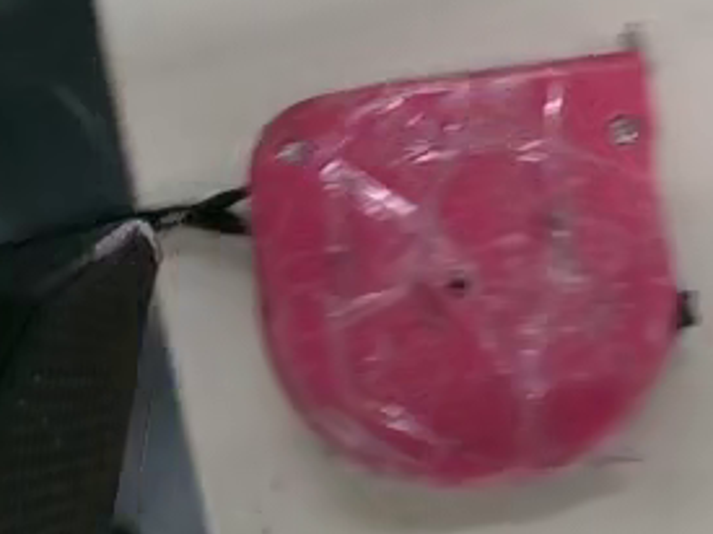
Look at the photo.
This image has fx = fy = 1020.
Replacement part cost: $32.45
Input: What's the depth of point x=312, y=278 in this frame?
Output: 14.0 cm
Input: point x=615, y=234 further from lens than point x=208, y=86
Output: no
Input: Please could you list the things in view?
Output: Tape measure, black cord, gripper finger, pale surface.
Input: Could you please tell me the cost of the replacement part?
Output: The replacement part costs $32.45.
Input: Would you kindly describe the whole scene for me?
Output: A glossy pinkish-red case that looks like a tape measure rests on a plain off-white surface, with a black cord coming from its left side. A dark, textured gripper finger reaches in from the lower left, and a dark area fills the upper left corner. The image is slightly blurry.
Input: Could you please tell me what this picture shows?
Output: It shows a shiny pinkish-red tape measure with a black cord, lying on a pale surface beside a dark gripper finger.
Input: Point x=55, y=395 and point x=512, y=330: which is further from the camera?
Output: point x=512, y=330
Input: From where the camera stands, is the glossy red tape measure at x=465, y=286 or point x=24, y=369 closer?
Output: point x=24, y=369
